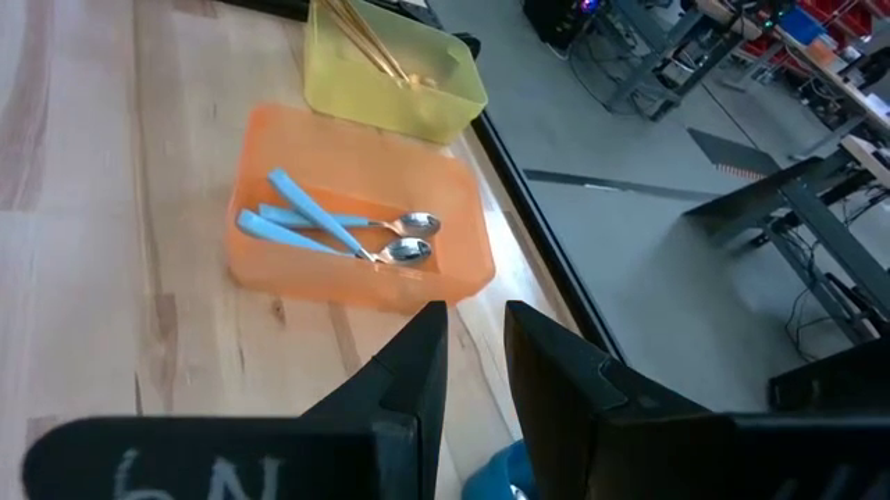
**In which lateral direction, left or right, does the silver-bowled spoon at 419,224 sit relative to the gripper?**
Left.

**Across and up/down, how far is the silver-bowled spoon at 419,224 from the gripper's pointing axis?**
Left 3.2 cm, down 6.6 cm.

